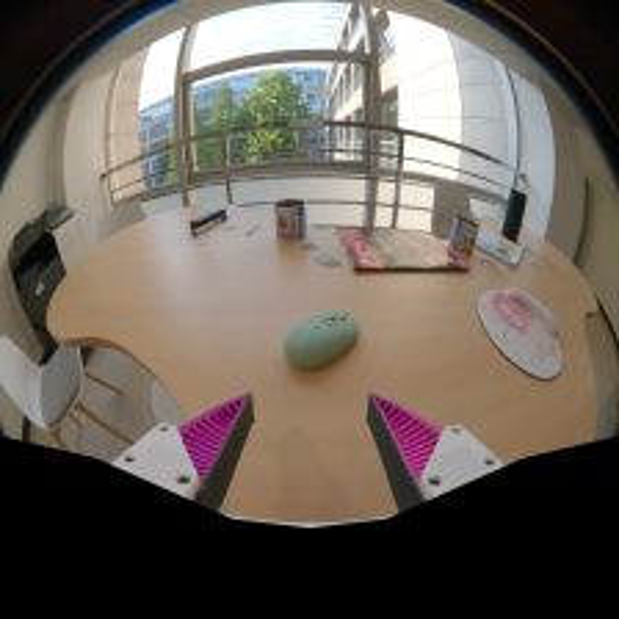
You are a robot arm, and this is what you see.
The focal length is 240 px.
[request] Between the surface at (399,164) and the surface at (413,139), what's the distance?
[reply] 26.3cm
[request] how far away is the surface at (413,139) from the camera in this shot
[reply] 135.8cm
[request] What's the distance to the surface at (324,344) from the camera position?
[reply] 27.0cm
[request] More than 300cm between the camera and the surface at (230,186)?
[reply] No
